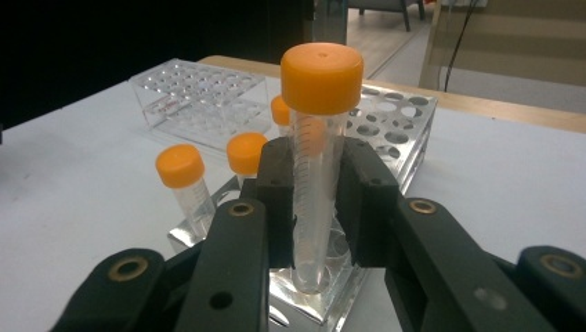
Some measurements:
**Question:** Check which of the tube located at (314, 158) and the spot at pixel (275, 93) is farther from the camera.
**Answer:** The spot at pixel (275, 93)

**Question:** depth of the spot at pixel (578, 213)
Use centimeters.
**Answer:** About 26.2 cm

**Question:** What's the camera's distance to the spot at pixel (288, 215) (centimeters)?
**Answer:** About 7.9 cm

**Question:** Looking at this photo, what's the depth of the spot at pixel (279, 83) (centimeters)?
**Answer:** About 51.7 cm

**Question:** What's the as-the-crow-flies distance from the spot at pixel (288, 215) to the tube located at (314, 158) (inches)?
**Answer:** About 0.6 in

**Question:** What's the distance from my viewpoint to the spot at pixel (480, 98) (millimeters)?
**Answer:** About 476 mm

